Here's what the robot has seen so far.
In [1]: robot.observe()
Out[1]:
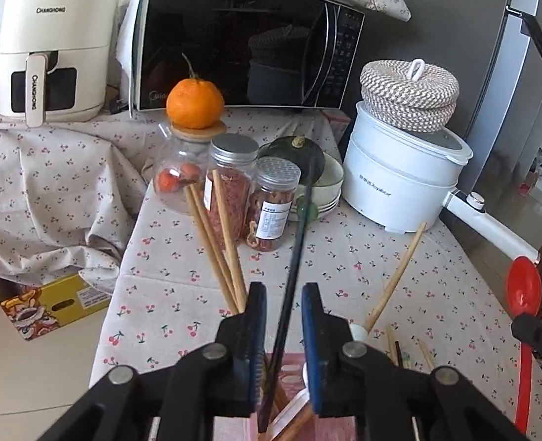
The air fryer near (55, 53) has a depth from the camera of 34.3 cm.
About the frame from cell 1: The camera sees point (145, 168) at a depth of 54.5 cm.
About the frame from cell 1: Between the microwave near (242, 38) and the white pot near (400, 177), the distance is 35.5 cm.
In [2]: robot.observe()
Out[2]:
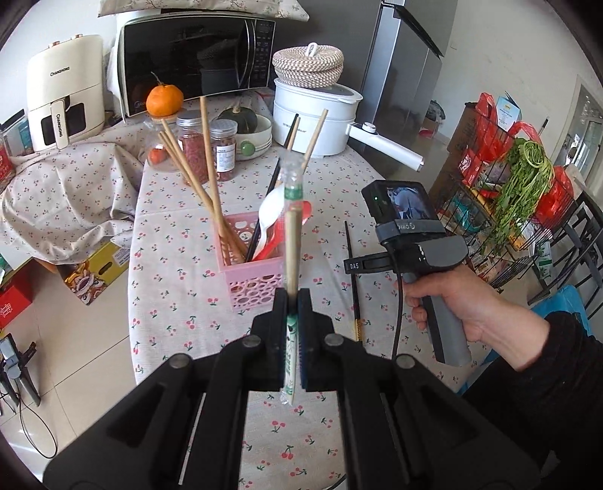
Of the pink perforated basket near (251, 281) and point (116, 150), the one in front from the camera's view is the pink perforated basket near (251, 281).
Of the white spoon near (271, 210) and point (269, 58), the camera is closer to the white spoon near (271, 210).
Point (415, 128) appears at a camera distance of 109.6 cm.
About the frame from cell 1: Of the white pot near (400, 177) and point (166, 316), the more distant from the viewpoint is the white pot near (400, 177).
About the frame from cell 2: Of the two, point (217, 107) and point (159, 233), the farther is point (217, 107).
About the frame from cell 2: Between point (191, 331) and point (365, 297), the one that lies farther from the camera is point (365, 297).
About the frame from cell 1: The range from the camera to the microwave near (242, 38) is 45.8 cm.
